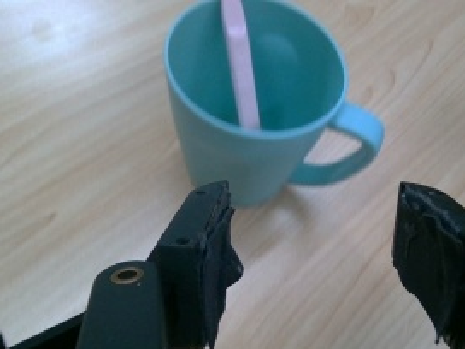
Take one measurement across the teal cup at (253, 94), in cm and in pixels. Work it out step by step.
Real size ≈ 8.7 cm
Edges: (174, 118), (346, 68)
Apparent size = √((346 - 174)² + (118 - 68)²) = 179 px
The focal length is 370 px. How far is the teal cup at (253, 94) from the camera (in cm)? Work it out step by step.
Depth = focal length × real size / apparent size = 370 × 8.7 / 179 = 18.0 cm
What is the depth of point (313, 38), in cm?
19.5
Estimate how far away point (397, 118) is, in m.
0.31
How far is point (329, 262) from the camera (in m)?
0.25
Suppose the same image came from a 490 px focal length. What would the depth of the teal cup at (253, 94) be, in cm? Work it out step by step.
Depth = focal length × real size / apparent size = 490 × 8.7 / 179 = 23.8 cm
